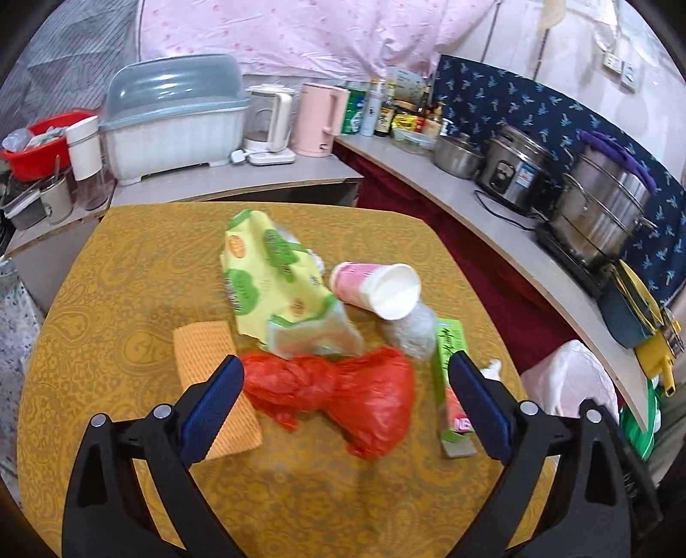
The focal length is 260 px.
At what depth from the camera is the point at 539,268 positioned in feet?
1.639

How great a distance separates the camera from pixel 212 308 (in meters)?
0.285

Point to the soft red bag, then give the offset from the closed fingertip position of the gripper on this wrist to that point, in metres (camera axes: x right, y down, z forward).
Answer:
(339, 395), offset (-0.004, 0.061, 0.071)

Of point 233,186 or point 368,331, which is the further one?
point 233,186

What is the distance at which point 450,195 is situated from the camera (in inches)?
25.99

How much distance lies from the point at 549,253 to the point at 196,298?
83.2 cm

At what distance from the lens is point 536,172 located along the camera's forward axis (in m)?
0.639

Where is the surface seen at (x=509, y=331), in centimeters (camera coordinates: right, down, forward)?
(45.8, 14.6, 61.9)

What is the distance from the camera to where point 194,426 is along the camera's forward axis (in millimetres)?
64

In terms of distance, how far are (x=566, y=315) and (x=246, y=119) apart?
37.39 inches

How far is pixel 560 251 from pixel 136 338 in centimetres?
90.0

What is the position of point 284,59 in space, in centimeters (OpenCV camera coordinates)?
(-20.0, -73.7, 64.4)

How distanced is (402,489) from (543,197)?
115.5 centimetres

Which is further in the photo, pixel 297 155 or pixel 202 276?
pixel 297 155

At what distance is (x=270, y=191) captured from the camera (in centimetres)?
61.8

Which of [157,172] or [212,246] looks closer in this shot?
[212,246]

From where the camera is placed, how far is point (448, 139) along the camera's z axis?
790 millimetres

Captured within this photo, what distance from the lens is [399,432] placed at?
193 mm

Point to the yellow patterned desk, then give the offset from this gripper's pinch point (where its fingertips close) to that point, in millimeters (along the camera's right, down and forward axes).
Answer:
[129,279], offset (-299, -34, 147)
